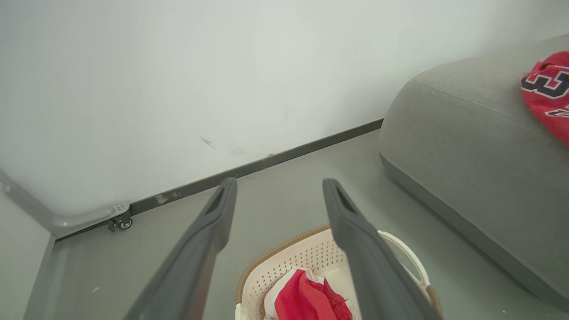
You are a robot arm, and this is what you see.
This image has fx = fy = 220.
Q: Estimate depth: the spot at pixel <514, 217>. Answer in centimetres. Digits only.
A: 38.5
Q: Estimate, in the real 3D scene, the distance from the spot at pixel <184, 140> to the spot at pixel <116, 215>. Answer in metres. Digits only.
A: 0.319
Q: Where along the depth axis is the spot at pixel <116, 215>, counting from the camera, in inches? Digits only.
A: 25.6
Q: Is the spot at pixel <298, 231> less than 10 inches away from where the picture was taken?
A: No.
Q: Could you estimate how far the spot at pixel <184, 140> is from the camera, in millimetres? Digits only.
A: 657
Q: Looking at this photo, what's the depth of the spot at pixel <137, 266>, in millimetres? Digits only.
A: 590
